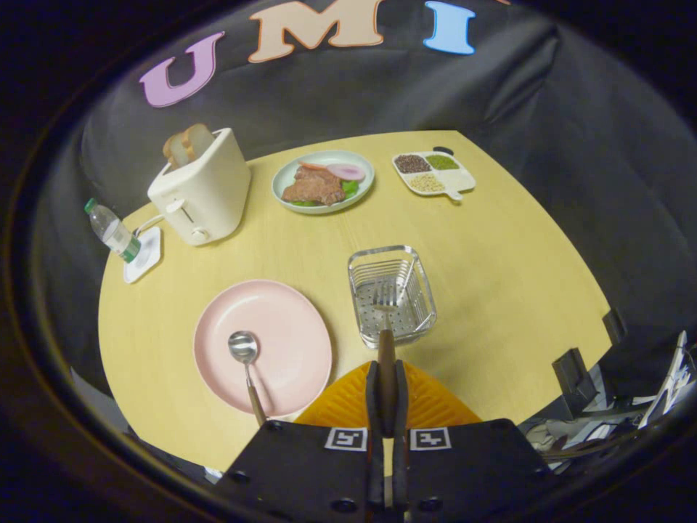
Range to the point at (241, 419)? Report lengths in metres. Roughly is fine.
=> about 0.23 metres
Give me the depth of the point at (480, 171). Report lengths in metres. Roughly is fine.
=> about 0.50 metres
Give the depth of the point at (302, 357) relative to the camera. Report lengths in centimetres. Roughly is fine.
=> about 28 centimetres
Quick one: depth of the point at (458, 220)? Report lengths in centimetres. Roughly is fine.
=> about 40 centimetres
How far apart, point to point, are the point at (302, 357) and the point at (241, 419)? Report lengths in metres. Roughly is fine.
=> about 0.15 metres
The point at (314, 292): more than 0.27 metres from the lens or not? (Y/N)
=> Y
